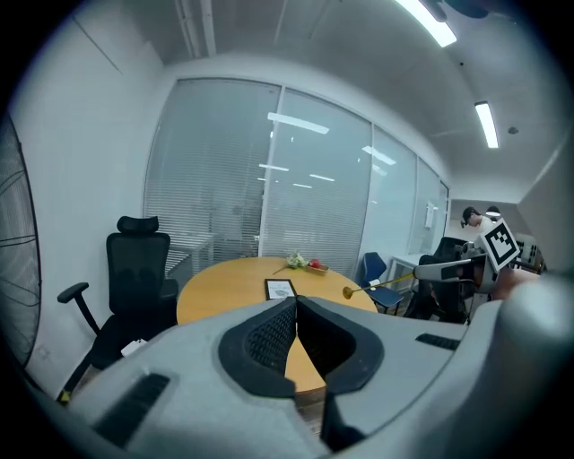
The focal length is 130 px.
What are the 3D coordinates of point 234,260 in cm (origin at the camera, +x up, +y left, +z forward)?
(-22.9, 41.6, 96.0)

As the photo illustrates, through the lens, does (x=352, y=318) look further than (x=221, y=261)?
No

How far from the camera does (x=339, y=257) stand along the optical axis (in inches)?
53.28

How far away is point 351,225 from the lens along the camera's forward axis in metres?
1.329

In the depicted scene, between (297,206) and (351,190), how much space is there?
59.5cm

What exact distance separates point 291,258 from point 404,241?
1.788 meters

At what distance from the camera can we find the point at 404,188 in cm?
148.5

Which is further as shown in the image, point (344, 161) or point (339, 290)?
point (344, 161)

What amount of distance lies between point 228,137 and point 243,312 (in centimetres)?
128.0

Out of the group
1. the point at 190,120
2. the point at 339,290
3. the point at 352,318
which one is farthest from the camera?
the point at 190,120

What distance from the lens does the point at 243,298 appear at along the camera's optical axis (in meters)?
0.558

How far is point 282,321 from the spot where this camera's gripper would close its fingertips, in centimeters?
3.2

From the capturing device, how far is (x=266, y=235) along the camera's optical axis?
1.139 meters

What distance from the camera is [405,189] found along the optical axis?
1498 millimetres

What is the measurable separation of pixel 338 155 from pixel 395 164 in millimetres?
934

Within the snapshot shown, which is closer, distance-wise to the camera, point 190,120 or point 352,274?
point 190,120

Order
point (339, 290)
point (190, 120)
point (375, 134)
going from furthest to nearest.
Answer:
point (375, 134), point (190, 120), point (339, 290)

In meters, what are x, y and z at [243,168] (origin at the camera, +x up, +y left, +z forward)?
(0.498, 0.379, 1.017)

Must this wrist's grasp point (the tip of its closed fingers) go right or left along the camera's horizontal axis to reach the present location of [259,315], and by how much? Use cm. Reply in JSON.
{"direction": "left", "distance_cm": 2.8}

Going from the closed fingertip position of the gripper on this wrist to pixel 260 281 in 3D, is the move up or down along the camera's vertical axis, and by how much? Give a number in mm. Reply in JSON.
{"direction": "down", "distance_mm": 239}

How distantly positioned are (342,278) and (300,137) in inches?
47.71

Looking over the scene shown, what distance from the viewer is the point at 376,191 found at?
1354mm

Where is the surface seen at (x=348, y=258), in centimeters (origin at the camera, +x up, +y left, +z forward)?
(-31.2, -63.2, 138.6)

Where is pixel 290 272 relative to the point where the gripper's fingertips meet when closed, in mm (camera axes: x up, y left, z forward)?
(-239, 7, 784)

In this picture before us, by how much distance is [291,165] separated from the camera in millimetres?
1097

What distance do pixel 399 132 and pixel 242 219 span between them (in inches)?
92.68

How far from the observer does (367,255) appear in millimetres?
1377
